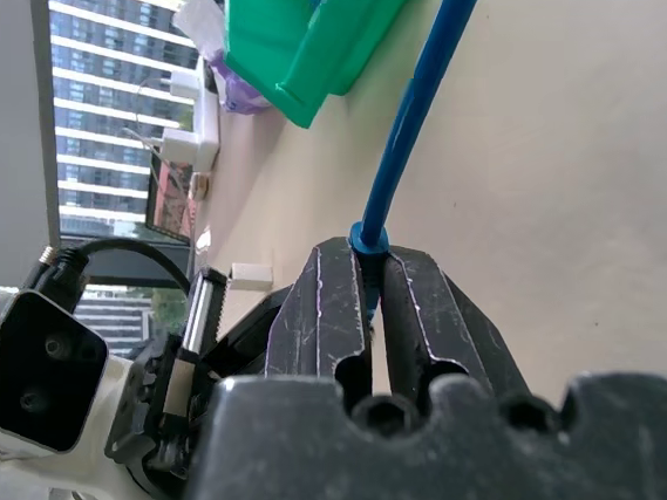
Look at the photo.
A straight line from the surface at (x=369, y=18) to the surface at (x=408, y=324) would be 0.22 m long.
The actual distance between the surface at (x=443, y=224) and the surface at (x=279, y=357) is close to 0.14 m.
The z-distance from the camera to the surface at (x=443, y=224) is 0.19 m.
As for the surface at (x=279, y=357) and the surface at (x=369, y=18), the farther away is the surface at (x=369, y=18).
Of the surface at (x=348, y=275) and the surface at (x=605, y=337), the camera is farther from the surface at (x=605, y=337).
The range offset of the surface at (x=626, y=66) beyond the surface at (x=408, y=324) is 0.05 m.
